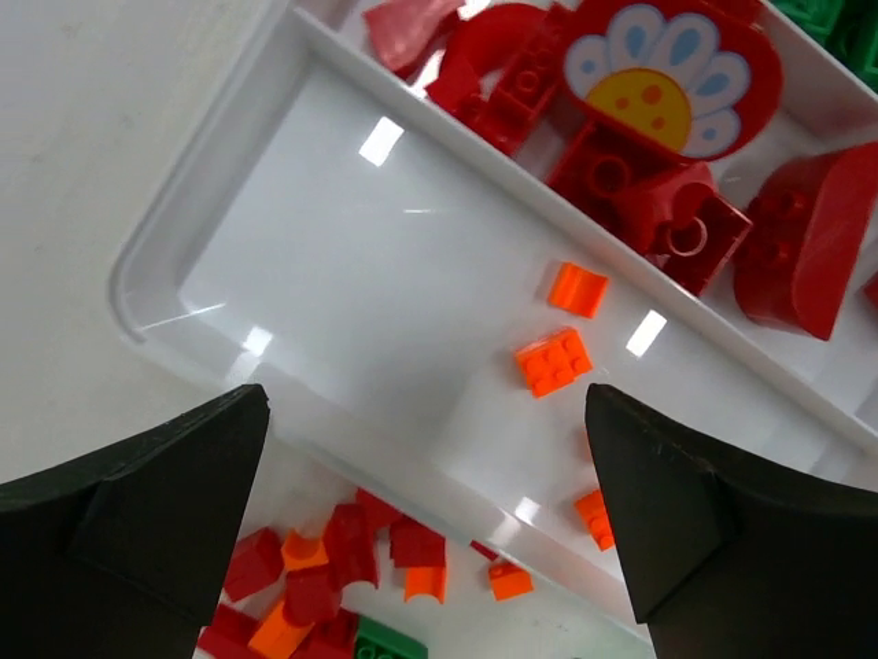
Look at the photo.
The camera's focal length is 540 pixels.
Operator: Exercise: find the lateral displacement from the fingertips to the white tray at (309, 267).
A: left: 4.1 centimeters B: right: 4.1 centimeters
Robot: A
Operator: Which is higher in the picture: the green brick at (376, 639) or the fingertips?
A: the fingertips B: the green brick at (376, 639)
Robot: A
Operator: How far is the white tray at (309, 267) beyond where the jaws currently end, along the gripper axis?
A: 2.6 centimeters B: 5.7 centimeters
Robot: B
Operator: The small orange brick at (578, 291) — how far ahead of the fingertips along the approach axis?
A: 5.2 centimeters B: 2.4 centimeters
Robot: A
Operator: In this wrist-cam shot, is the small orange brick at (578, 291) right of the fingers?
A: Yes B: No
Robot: A
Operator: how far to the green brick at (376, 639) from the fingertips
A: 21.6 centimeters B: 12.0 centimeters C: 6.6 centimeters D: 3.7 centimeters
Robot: B
